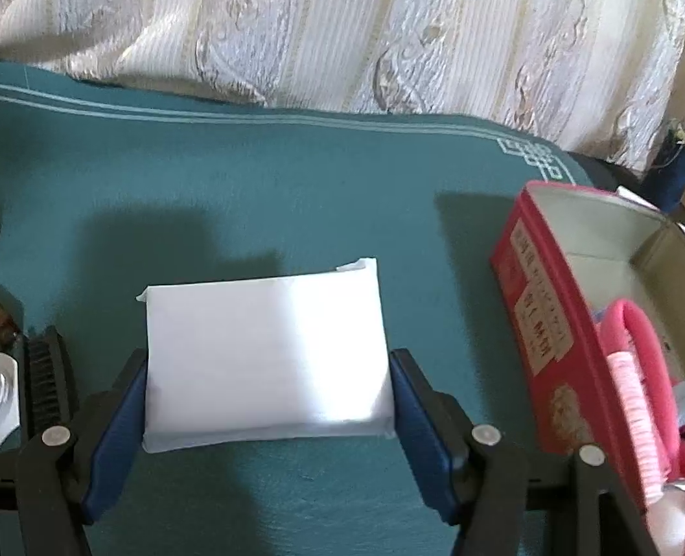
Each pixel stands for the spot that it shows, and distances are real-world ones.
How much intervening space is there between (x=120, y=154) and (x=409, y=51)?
28.2 cm

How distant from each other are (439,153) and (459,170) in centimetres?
2.9

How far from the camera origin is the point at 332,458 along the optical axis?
0.159 metres

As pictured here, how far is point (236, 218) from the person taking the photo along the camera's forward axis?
0.847 ft

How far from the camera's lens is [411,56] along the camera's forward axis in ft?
1.076

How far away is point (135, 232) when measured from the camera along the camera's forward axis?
0.237 meters

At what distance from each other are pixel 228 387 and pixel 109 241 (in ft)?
0.606

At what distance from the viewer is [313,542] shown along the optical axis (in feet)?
0.433

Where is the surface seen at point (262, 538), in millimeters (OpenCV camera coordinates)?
(-26, 103, 130)

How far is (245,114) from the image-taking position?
1.211 feet

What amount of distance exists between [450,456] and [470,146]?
13.57 inches

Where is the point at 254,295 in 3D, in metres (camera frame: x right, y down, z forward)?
(-0.026, 0.005, 0.115)

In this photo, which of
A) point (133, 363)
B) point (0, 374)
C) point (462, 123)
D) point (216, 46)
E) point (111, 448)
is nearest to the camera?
point (111, 448)

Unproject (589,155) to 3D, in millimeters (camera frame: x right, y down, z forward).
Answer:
(337, -151, 438)

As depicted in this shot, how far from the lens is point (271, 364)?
0.106 meters

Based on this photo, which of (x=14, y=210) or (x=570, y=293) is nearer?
(x=570, y=293)

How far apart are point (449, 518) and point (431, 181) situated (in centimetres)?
28.4

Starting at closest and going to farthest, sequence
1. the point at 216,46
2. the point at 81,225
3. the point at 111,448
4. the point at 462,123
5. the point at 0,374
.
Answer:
1. the point at 111,448
2. the point at 0,374
3. the point at 81,225
4. the point at 216,46
5. the point at 462,123

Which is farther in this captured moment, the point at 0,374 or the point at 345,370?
the point at 0,374

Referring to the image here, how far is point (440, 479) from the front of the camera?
75 millimetres

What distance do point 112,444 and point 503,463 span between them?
83 millimetres

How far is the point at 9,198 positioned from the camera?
244mm

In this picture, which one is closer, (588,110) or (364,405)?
(364,405)
